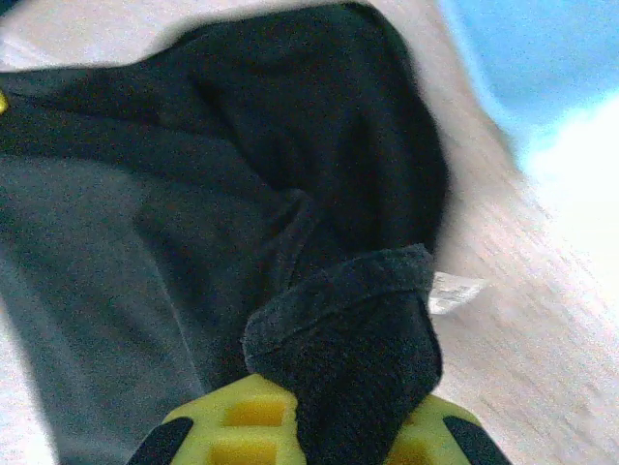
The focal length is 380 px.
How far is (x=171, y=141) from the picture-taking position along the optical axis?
0.812 feet

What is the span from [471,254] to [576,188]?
60 millimetres

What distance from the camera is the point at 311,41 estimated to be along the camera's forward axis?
259mm

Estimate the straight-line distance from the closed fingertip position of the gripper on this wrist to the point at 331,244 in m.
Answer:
0.134

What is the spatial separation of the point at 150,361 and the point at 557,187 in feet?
0.835

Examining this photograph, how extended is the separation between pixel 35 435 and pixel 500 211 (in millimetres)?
467

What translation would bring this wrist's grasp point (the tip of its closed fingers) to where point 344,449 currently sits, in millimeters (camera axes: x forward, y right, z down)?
(-37, 4, -3)

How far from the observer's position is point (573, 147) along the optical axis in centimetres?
19.1

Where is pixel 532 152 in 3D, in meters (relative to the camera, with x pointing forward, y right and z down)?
(0.200, 0.118, -0.045)

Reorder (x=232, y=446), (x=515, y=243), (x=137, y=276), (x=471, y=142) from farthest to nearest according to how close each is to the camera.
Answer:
(x=137, y=276) → (x=471, y=142) → (x=515, y=243) → (x=232, y=446)

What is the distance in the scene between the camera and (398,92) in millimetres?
238

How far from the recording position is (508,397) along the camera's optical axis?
18.5 centimetres

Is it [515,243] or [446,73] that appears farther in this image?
[446,73]

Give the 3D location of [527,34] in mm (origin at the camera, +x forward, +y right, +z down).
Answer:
(213, 123, -115)

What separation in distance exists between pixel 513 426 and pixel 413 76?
0.207 metres

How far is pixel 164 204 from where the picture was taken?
0.766 feet

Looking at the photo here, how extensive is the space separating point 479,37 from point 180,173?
20.2 cm

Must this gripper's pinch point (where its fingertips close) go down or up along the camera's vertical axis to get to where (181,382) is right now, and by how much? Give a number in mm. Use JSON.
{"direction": "down", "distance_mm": 55}

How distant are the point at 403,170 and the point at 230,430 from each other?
189 mm

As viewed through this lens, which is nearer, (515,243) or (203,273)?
(515,243)

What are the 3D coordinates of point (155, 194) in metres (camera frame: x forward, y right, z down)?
(0.234, -0.097, -0.026)

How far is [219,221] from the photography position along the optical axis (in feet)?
0.758

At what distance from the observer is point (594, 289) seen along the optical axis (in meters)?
0.176

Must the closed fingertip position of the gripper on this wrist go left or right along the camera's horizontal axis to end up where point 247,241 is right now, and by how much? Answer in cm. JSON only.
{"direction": "left", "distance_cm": 4.0}

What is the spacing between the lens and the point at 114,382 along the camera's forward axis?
0.243 metres

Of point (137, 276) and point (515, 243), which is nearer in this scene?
point (515, 243)

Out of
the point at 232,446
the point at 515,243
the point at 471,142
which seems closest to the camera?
the point at 232,446
